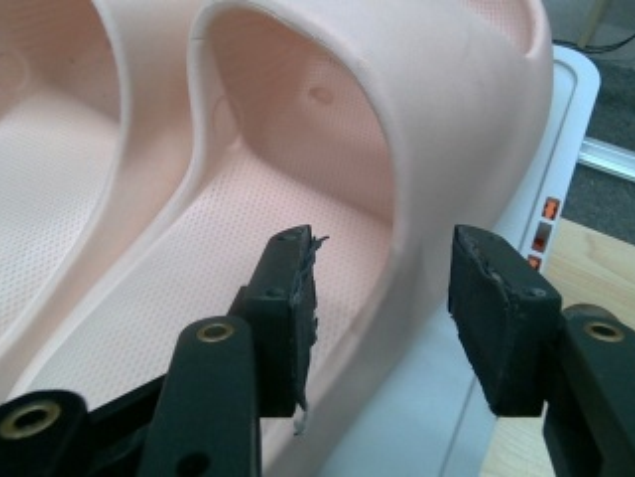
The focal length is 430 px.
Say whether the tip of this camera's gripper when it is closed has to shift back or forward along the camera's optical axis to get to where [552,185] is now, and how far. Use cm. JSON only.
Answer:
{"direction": "forward", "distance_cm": 6.6}

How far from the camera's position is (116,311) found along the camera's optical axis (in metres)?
0.171

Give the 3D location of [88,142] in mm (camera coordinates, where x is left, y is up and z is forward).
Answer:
(110, 47, 216)

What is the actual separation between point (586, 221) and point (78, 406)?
3.832 feet

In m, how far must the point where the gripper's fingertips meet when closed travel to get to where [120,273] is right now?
0.119

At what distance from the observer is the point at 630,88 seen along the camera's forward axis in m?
1.162

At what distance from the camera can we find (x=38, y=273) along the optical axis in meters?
0.183

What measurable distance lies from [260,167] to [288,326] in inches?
5.17

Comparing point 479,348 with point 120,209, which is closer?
point 479,348

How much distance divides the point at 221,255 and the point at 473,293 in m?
0.115

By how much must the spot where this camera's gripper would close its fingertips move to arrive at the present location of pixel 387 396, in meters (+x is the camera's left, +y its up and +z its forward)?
(-0.010, -0.054, 0.051)

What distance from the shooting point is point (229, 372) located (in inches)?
2.42

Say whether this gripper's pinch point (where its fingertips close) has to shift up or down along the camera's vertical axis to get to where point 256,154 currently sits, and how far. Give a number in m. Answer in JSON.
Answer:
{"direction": "up", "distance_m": 0.045}

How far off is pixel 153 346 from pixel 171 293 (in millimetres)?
21

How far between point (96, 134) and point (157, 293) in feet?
0.322

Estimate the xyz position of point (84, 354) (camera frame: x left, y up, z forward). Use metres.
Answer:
(0.085, -0.043, 0.164)

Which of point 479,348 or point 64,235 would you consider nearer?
point 479,348

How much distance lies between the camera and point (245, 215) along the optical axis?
18.6 cm

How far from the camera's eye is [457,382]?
0.526 ft

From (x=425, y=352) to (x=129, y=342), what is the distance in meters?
0.111

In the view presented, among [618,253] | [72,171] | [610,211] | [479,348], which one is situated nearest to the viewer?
[479,348]

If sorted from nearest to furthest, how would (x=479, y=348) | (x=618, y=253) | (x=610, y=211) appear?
(x=479, y=348) < (x=618, y=253) < (x=610, y=211)

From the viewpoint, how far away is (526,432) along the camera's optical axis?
27.0 centimetres

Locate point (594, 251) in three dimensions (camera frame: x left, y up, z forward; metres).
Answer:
(-0.214, -0.010, 0.316)

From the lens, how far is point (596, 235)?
321mm

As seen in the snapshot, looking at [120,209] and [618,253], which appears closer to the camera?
[120,209]

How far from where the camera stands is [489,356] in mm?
79
